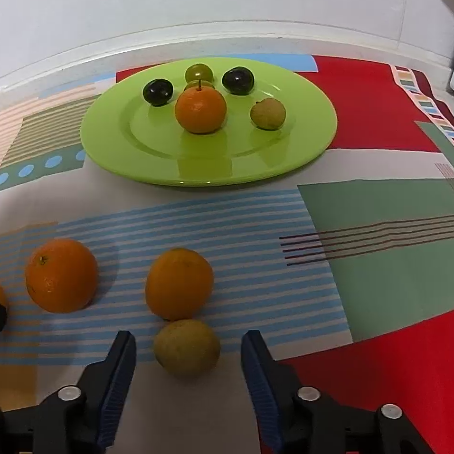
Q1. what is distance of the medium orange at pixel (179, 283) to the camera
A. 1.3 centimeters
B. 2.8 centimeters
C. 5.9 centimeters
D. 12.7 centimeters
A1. D. 12.7 centimeters

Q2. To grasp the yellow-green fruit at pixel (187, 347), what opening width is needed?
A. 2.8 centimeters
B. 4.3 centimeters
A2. A. 2.8 centimeters

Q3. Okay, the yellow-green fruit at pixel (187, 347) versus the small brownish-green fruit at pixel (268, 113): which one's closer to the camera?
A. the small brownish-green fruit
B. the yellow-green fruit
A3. B. the yellow-green fruit

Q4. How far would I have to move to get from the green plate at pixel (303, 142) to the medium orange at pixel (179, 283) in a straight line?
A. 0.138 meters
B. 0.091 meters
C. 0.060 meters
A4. A. 0.138 meters

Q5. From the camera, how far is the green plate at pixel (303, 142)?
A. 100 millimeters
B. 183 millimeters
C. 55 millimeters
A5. B. 183 millimeters

